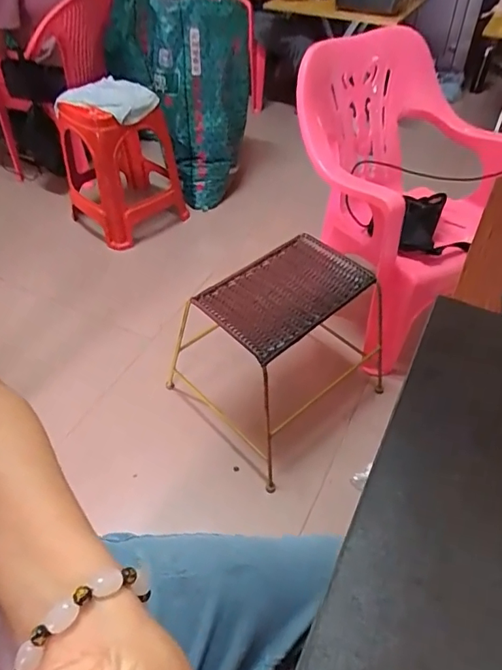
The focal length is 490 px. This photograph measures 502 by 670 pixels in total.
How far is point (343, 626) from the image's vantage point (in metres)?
0.255

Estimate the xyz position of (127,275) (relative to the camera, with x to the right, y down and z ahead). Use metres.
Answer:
(-0.461, -0.221, 1.827)

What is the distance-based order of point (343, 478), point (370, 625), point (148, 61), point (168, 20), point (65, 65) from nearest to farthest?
point (370, 625)
point (343, 478)
point (168, 20)
point (65, 65)
point (148, 61)

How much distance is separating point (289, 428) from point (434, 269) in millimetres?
495

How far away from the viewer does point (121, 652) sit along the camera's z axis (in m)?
0.199

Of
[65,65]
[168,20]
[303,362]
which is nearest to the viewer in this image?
[303,362]

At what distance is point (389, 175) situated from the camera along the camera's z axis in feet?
4.204

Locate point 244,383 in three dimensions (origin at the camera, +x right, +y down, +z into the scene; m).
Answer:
(-0.015, 0.120, 1.199)

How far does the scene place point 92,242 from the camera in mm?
1872

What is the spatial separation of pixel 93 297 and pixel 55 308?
0.177 metres

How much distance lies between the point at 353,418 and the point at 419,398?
2.739 ft

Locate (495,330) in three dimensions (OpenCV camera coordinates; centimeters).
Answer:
(19.8, -0.3, 39.7)

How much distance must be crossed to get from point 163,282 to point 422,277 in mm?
967

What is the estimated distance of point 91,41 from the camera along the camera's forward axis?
1588mm

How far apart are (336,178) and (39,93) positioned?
115.1 cm

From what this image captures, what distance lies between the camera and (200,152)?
63.01 inches

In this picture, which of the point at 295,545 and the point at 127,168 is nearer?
the point at 295,545

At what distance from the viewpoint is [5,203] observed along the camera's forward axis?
1.921 m

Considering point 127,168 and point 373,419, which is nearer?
point 373,419

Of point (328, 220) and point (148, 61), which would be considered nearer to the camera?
point (328, 220)

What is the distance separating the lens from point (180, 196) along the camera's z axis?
5.486 ft

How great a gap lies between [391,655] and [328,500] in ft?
2.846

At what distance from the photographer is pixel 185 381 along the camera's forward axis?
1.181 metres
